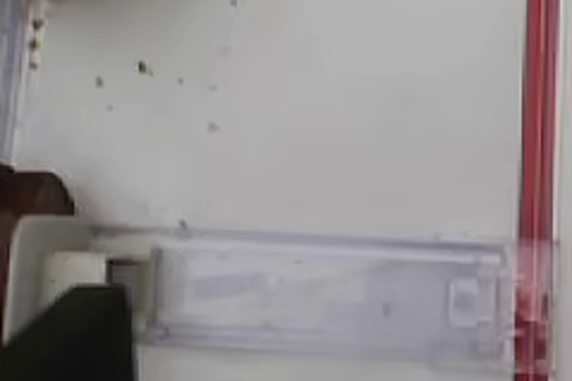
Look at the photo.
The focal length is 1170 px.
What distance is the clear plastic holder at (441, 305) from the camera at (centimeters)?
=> 34.1 centimeters.
